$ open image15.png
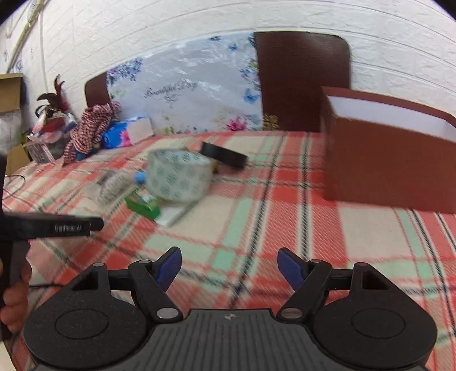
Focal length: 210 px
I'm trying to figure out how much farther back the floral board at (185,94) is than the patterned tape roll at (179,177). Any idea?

Roughly 24.7 cm

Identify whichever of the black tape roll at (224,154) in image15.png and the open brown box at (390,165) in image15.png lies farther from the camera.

The black tape roll

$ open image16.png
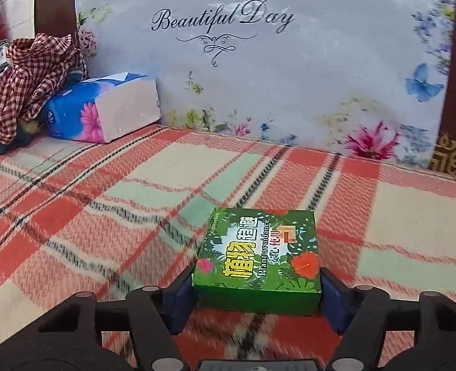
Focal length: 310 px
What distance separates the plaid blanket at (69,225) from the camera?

Roughly 19.9 cm

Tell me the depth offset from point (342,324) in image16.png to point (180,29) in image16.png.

Roughly 21.9 cm

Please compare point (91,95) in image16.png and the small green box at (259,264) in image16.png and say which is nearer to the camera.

The small green box at (259,264) in image16.png

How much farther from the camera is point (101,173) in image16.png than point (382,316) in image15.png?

21.5 cm

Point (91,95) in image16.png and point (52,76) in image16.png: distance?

Roughly 9.7 cm

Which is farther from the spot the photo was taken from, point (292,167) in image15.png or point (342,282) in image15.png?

Point (292,167) in image15.png

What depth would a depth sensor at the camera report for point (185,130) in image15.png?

Roughly 54.1 cm

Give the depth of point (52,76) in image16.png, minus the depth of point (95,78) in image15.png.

-19.2 cm

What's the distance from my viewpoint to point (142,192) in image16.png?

Roughly 22.9 cm

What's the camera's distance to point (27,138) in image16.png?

Roughly 34.5 cm

